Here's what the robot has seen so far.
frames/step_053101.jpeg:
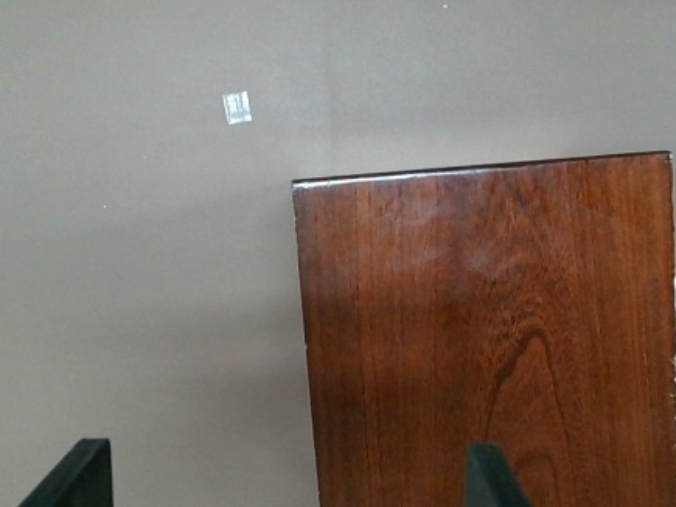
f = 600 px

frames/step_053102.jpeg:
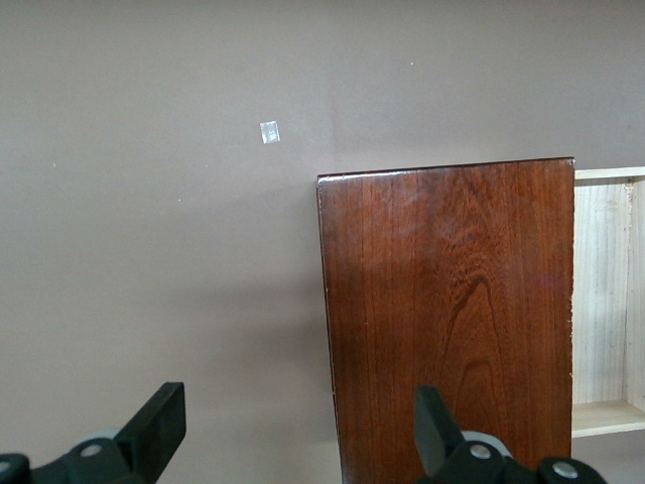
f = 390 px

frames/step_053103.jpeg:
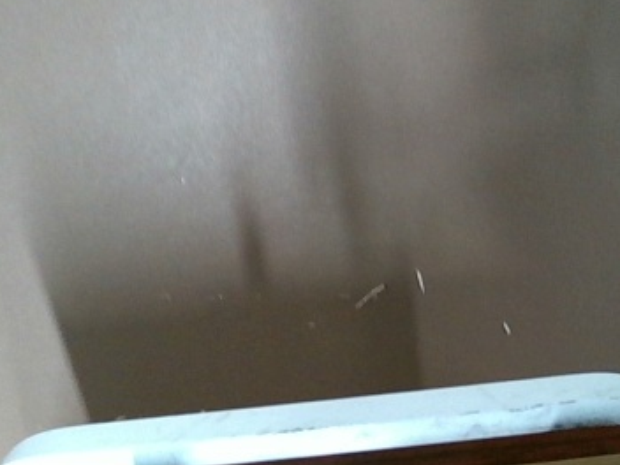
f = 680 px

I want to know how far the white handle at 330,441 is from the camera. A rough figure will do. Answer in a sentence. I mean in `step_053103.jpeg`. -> Relative to the camera, the white handle at 330,441 sits at a depth of 167 mm.
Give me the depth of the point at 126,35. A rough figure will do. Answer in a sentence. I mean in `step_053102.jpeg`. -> The point at 126,35 is at a depth of 539 mm.
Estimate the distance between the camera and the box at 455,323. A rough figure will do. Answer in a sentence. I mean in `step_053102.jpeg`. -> The z-distance from the camera to the box at 455,323 is 400 mm.
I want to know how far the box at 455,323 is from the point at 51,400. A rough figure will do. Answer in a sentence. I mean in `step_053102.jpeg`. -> The box at 455,323 and the point at 51,400 are 619 mm apart.
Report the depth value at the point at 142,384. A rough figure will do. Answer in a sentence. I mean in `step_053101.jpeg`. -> The distance from the camera to the point at 142,384 is 624 mm.
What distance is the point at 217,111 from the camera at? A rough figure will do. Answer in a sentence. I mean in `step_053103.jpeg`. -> Relative to the camera, the point at 217,111 sits at a depth of 289 mm.
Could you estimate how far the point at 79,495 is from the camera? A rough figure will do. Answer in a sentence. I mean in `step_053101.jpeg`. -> The camera depth at the point at 79,495 is 134 mm.
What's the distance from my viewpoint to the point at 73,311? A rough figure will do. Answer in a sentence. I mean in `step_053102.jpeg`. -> The picture puts the point at 73,311 at a depth of 588 mm.
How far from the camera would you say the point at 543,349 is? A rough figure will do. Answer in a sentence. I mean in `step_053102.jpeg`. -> The depth of the point at 543,349 is 409 mm.
